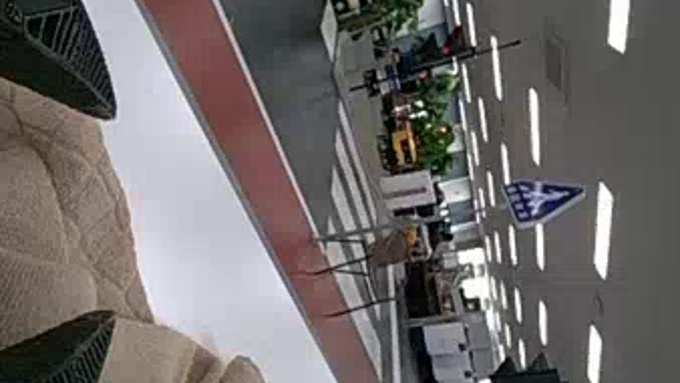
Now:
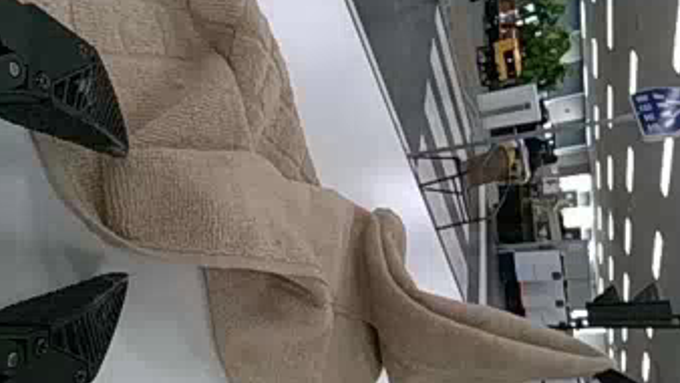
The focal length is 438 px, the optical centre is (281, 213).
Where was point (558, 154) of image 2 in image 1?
[454, 231]
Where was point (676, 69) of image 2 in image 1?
[536, 162]
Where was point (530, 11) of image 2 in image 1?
[419, 106]
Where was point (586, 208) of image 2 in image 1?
[482, 279]
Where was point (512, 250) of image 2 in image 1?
[420, 324]
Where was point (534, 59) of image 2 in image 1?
[426, 147]
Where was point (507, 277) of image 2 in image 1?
[419, 350]
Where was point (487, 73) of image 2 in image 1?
[388, 158]
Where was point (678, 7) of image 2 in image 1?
[530, 113]
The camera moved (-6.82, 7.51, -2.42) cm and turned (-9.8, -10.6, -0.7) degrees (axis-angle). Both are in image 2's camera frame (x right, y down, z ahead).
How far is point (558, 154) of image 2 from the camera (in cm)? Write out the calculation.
Same point in image 1: (454, 231)
Lens distortion: small
Without the rotation = (454, 231) rotated by (9.8, 10.6, 0.7) degrees = (559, 156)
Shift in y = 156 − 154 = 2 px, too small to triangulate
Depth by eye ≈ 861.0 cm
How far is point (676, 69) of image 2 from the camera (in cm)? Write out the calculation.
Same point in image 1: (536, 162)
Lens distortion: small
Without the rotation = (536, 162) rotated by (9.8, 10.6, 0.7) degrees = (674, 74)
Shift in y = 74 − 69 = 5 px, too small to triangulate
Depth by eye ≈ 552.3 cm
